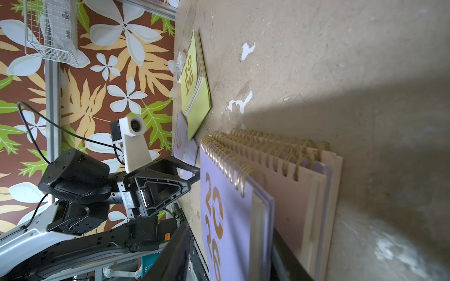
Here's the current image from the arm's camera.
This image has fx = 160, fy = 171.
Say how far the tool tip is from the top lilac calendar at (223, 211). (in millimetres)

about 21mm

